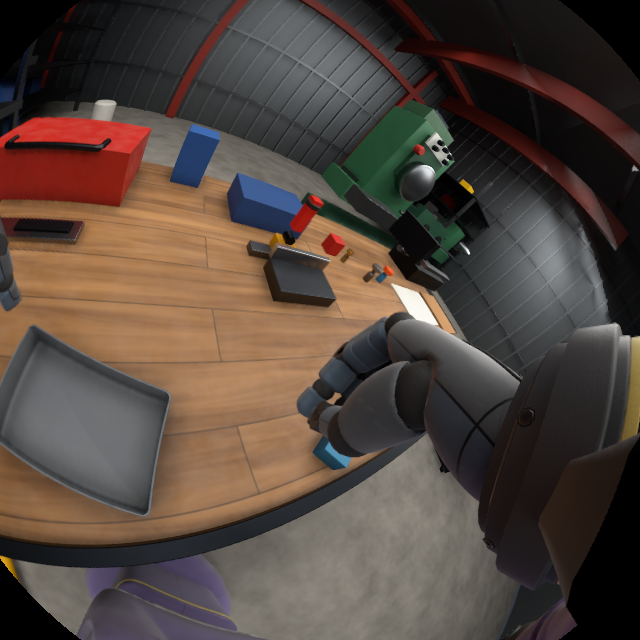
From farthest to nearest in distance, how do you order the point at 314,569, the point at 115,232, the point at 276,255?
the point at 314,569
the point at 276,255
the point at 115,232

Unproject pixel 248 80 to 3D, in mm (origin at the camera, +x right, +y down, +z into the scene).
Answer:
(-1440, -4825, 2967)

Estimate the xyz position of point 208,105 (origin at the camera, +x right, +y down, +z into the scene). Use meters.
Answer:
(-2.276, -4.379, 3.139)

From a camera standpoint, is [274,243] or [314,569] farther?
[314,569]

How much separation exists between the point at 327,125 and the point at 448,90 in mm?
3900

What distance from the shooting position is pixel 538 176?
325.2cm

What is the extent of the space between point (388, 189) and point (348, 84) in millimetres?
3928

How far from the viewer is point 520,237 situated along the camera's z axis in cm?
386.0

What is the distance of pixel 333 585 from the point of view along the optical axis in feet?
2.362

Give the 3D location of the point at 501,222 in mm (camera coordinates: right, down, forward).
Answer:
(4270, -2294, 4207)

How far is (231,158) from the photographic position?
3.046 meters

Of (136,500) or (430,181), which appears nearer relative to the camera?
(136,500)

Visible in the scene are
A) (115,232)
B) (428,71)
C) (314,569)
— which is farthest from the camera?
(428,71)

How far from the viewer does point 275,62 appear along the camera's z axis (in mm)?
2730

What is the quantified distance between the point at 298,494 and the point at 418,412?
31.8 cm

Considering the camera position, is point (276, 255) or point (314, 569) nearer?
point (276, 255)

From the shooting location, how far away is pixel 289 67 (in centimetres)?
294.7

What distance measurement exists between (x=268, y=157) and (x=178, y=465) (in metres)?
5.372

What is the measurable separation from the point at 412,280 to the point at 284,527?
1437 millimetres

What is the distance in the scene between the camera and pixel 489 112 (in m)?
3.656

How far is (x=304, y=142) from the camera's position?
4.753 m

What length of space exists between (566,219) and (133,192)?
6634 millimetres

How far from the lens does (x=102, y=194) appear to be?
305 millimetres
